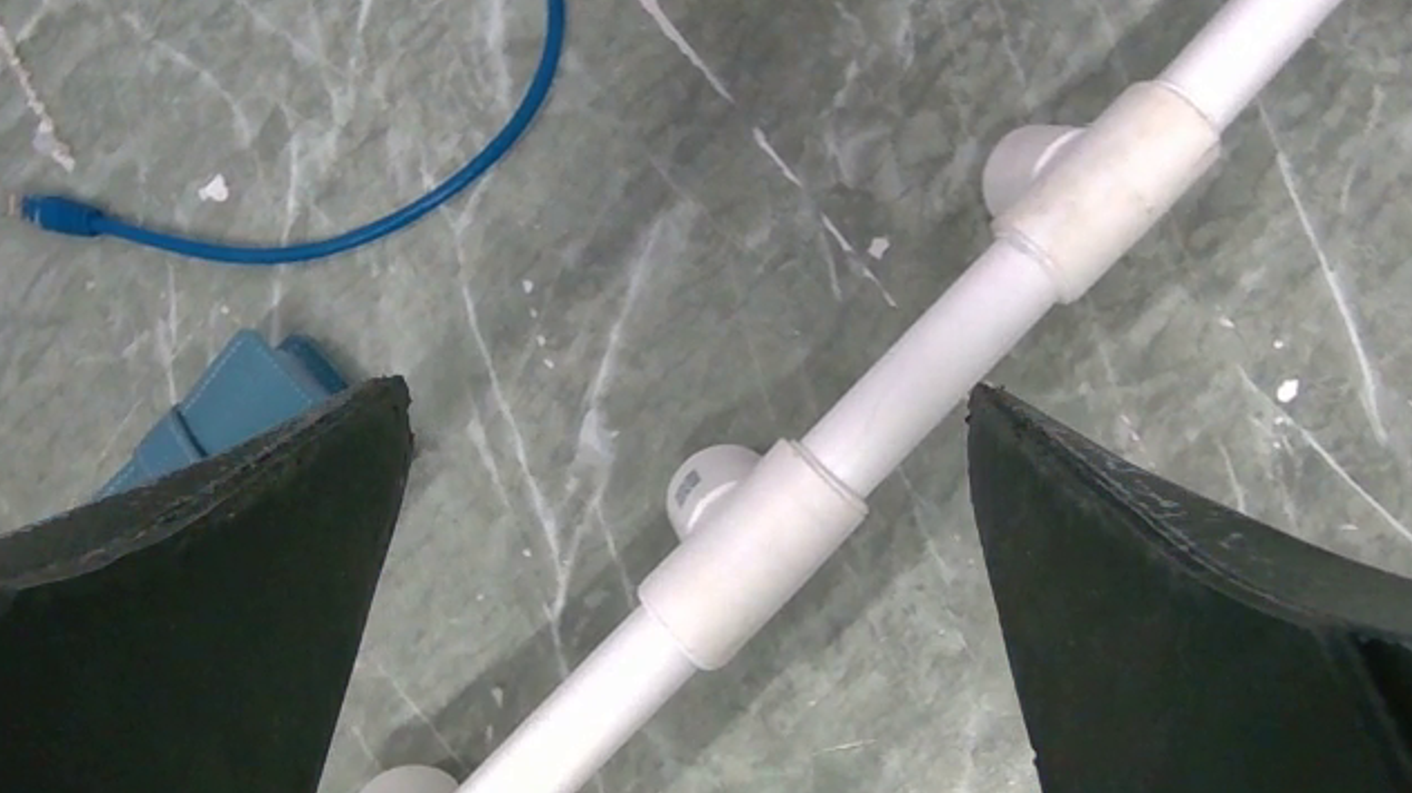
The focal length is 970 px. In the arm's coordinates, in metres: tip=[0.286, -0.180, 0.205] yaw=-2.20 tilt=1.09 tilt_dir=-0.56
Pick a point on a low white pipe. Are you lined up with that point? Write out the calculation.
Low white pipe: pixel (756, 555)
Where the gripper would land if it went straight down: (760, 443)
Offset right in the picture ≈ -0.001 m
Offset up in the picture ≈ -0.031 m
Picture right, in the arm's axes = (cos(yaw), sin(yaw)) = (cos(-2.20), sin(-2.20)) = (-0.589, -0.808)
Picture up, in the arm's axes = (-sin(yaw), cos(yaw)) = (0.808, -0.589)
Move = offset right × picture right + offset up × picture up = -0.001 × (-0.589, -0.808) + (-0.031) × (0.808, -0.589) = (-0.024, 0.019) m
New position = tip + move = (0.286, -0.180) + (-0.024, 0.019) = (0.262, -0.161) m
Distance to move = √((-0.024)² + 0.019²) = 0.031 m
Lined up (within 0.02 m)? 0.031 ≥ 0.02, so no
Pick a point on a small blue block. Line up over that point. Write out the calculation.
Small blue block: pixel (235, 396)
Where the gripper would land if it went straight down: (760, 443)
Offset right in the picture ≈ -0.184 m
Offset up in the picture ≈ 0.015 m
Picture right, in the arm's axes = (cos(yaw), sin(yaw)) = (cos(-2.20), sin(-2.20)) = (-0.589, -0.808)
Picture up, in the arm's axes = (-sin(yaw), cos(yaw)) = (0.808, -0.589)
Move = offset right × picture right + offset up × picture up = -0.184 × (-0.589, -0.808) + 0.015 × (0.808, -0.589) = (0.120, 0.140) m
New position = tip + move = (0.286, -0.180) + (0.120, 0.140) = (0.406, -0.040) m
Distance to move = √(0.120² + 0.140²) = 0.184 m
Lined up already (within 0.02 m)? 0.184 ≥ 0.02, so no
